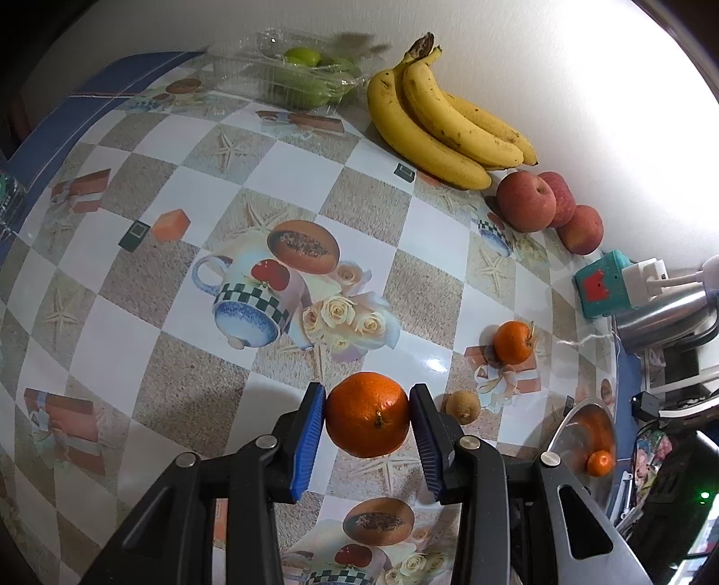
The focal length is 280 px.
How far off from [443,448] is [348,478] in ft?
0.350

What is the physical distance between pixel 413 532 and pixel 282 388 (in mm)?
140

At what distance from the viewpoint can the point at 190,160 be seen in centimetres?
17.0

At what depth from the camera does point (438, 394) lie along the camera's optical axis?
0.619ft

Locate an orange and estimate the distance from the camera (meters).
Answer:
(367, 414), 0.102 meters

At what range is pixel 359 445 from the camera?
0.103m

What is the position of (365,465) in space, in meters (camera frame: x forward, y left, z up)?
(0.158, -0.001, -0.095)

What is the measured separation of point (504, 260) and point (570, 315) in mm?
131

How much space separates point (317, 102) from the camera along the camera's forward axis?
0.217 meters

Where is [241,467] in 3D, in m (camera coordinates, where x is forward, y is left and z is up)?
(0.062, 0.033, -0.041)

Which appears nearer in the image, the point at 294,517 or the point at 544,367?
the point at 294,517

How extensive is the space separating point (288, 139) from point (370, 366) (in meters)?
0.207

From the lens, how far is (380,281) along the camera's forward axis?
0.646ft

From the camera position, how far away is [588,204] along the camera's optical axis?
31.9 centimetres

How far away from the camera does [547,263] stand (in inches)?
11.19

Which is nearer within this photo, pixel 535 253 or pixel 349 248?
pixel 349 248

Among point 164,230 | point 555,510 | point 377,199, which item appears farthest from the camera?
point 377,199

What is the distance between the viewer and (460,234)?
0.236 meters
